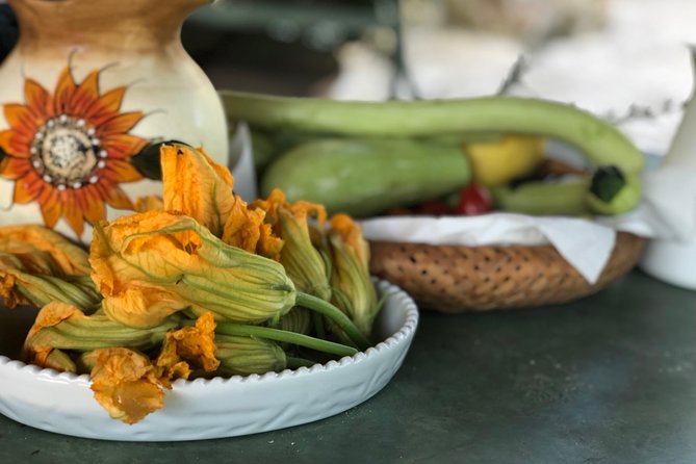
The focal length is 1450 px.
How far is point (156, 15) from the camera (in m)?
1.043
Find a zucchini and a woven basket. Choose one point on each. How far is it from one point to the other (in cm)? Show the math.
Zucchini: at (367, 174), depth ≈ 123.2 cm
Woven basket: at (493, 274), depth ≈ 111.0 cm
Difference across the image ≈ 12.5 cm
Depth difference = 123.2 − 111.0 = 12.2 cm
Straight-line distance = √(difference across the image² + depth difference²) = √(12.5² + 12.2²) = 17.5 cm
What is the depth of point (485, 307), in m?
1.137
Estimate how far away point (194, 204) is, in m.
0.918
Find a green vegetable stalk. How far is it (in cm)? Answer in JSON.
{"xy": [439, 120], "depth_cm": 127.7}
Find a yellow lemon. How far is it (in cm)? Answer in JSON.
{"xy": [505, 158], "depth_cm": 130.9}
